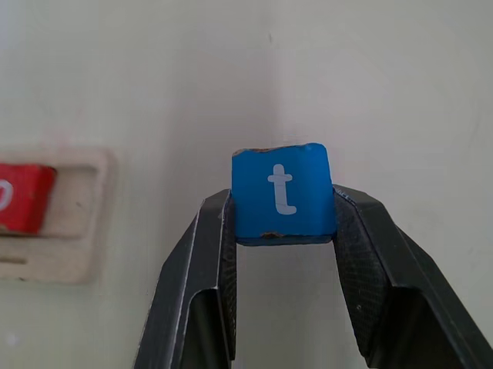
need width of the blue block
Give it in cm. Round it.
approx. 3 cm
